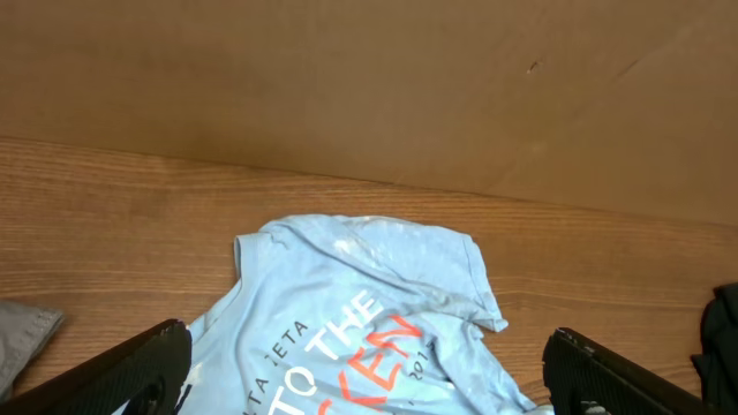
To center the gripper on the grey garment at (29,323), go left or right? left
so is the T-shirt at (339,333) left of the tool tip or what yes
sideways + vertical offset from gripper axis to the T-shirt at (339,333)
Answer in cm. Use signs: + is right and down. (-3.4, 22.8)
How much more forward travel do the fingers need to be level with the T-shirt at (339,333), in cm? 23.4
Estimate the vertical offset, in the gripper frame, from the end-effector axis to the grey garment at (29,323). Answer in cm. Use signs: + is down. 12.8
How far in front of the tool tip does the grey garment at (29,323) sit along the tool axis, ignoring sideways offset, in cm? 14.1
